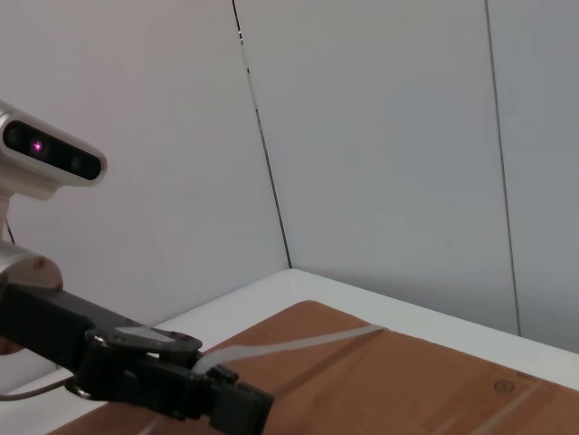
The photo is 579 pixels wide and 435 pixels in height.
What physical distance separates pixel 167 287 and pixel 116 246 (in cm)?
11.6

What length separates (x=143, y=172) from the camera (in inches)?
34.89

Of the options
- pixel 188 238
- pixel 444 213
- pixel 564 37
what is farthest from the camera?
pixel 188 238

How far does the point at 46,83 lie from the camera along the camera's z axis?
792 millimetres

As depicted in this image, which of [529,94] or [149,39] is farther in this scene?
[149,39]

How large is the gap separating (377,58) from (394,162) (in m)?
0.149

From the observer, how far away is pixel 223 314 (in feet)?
3.015

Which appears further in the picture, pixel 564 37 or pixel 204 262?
pixel 204 262

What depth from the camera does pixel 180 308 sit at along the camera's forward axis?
3.128ft

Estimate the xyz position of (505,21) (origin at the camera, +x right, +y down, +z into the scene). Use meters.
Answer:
(0.239, -0.225, 0.630)

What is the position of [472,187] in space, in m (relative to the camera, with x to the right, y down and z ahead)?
(0.233, -0.042, 0.724)

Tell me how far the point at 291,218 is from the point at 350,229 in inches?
5.83

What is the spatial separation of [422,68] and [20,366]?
0.709 m

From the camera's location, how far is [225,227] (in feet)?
3.221

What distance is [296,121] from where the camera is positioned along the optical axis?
936 mm

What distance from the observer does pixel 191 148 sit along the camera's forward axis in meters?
0.927

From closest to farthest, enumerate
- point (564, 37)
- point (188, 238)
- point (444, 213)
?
point (564, 37)
point (444, 213)
point (188, 238)

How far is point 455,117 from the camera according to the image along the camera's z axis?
0.711m

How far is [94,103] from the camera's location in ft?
2.729

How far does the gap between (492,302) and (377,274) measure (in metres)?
0.202

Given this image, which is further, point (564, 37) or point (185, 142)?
point (185, 142)

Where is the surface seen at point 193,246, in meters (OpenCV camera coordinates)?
(-0.178, 0.047, 0.952)

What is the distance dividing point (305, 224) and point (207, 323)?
9.93 inches
